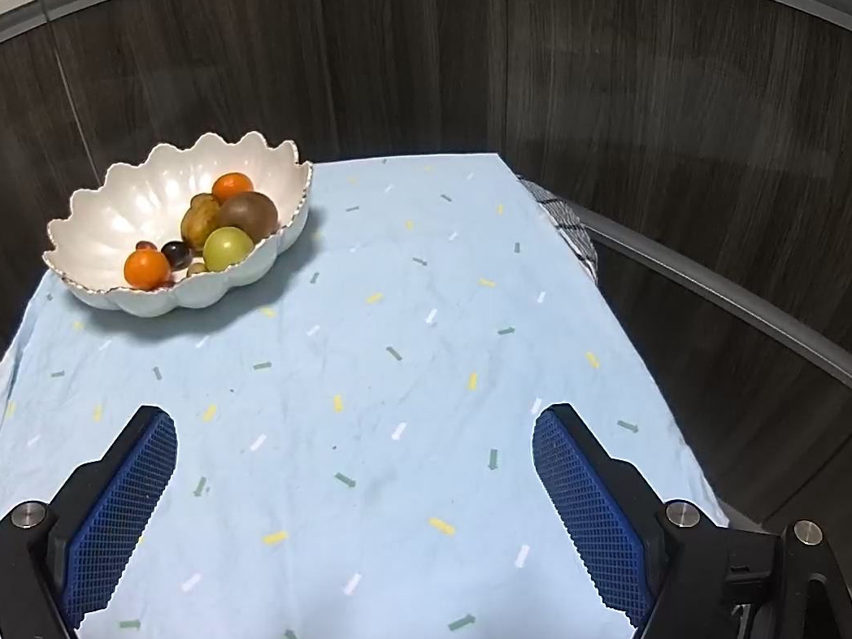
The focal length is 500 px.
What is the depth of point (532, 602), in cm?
21.6
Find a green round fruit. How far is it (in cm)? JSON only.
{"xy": [226, 248], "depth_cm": 43.1}
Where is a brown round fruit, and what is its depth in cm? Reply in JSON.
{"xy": [249, 211], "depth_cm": 46.7}
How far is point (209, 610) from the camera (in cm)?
23.1
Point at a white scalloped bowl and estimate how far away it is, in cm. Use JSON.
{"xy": [136, 204], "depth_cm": 55.2}
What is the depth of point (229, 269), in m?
0.39
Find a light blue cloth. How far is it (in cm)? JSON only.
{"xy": [357, 556], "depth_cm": 25.5}
